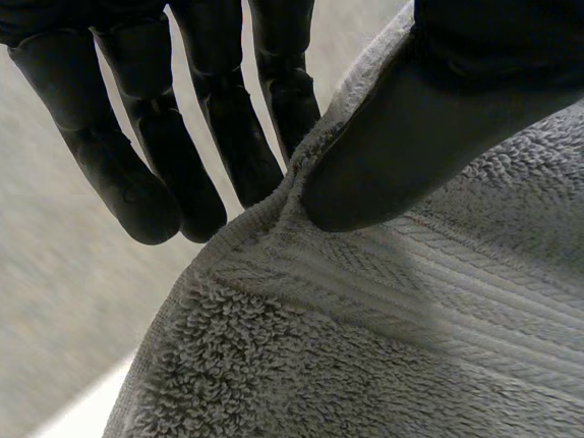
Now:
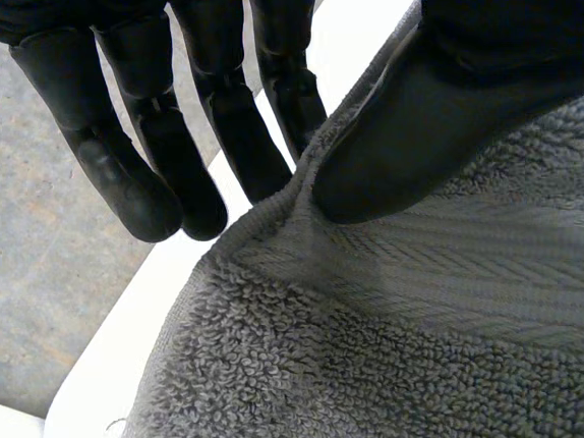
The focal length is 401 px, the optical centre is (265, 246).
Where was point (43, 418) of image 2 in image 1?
out of view
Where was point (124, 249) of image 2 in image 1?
[82, 372]
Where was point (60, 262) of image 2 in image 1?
[22, 372]
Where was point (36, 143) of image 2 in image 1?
[43, 272]
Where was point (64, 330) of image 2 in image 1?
[0, 434]
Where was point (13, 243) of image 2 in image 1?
out of view
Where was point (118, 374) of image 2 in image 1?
out of view
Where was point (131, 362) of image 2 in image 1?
out of view
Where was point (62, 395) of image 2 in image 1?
out of view
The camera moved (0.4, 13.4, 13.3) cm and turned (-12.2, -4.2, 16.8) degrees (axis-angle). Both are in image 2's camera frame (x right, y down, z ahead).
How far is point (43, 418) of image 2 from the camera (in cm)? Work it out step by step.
Match in image 1: out of view, so can't triangulate
Depth by eye ≈ 57.0 cm
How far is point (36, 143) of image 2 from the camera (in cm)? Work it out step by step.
Match in image 1: (43, 272)
Lens distortion: small
Corrected for the turn = (43, 272) rotated by (12.2, 4.2, -16.8) degrees = (85, 245)
Parallax in y = 245 − 143 = 102 px
Pixels from centre = 245 − 246 = -1 px
Depth = (focal length × move down − pixels from centre × move ahead) / parallax = (401 × 13.4 − (-1) × 13.3) / 102 = (5373.4 − (-13.3)) / 102 = 5386.7 / 102 = 52.8 cm
